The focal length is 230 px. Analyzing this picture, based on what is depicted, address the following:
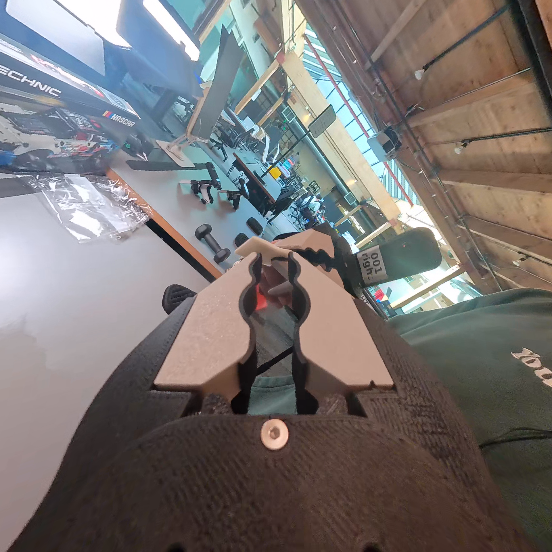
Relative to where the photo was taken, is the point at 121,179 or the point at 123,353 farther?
the point at 121,179

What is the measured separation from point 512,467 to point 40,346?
2.039ft

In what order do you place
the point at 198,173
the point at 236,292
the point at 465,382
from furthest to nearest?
1. the point at 198,173
2. the point at 465,382
3. the point at 236,292

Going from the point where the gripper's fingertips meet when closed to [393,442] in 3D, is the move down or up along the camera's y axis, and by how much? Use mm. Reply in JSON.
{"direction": "down", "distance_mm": 50}

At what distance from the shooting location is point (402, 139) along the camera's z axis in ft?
15.372

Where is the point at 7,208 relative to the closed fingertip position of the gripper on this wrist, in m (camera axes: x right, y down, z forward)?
(-0.580, -0.131, 0.347)

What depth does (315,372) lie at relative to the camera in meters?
0.069

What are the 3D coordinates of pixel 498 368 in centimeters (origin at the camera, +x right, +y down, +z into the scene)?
(19.7, 8.2, 20.5)

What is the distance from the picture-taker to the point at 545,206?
3.159m

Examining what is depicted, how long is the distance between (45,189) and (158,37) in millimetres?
454

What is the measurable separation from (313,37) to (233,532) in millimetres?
7192

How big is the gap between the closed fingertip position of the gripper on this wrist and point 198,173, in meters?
1.456

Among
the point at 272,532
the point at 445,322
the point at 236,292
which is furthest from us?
the point at 445,322

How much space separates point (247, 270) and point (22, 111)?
0.693 metres

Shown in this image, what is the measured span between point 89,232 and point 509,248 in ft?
21.346

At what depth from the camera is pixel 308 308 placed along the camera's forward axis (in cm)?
9.1

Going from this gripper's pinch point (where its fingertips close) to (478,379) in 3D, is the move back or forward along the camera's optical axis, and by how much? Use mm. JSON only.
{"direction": "forward", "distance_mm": 50}

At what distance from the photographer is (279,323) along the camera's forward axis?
111.31 inches

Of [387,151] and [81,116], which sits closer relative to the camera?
[81,116]

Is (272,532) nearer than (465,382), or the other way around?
(272,532)

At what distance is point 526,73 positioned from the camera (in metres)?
2.196

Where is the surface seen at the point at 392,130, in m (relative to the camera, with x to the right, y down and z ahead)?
(2.114, -2.630, 4.199)

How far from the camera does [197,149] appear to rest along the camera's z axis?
1.697 metres

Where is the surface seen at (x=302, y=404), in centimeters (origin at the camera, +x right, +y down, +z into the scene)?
(2.7, 12.8, 22.9)

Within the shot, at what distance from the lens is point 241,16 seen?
16.106 feet

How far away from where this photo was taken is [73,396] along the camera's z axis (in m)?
0.399
